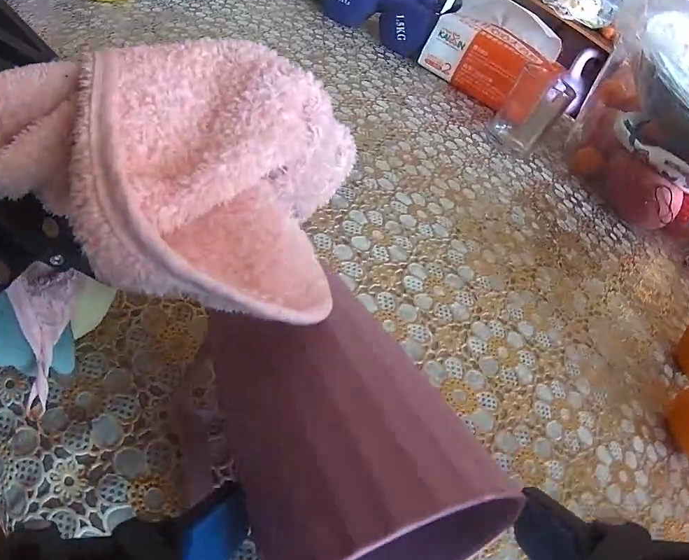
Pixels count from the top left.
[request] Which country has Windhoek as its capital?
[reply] Windhoek is the capital of Namibia.
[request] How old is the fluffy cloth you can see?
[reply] I can't tell from the photo.
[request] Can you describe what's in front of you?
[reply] A mauve ribbed cup is between my gripper's fingers with a fluffy pink cloth at its far end, above a patterned tablecloth with a glass mug, an orange and white package and blue weights further back.
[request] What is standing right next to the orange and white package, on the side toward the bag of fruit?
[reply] A clear glass mug.
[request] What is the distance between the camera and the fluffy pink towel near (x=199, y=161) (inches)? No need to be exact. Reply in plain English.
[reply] 5 inches from the camera.
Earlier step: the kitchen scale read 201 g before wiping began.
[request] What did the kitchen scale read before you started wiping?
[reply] 201 g.
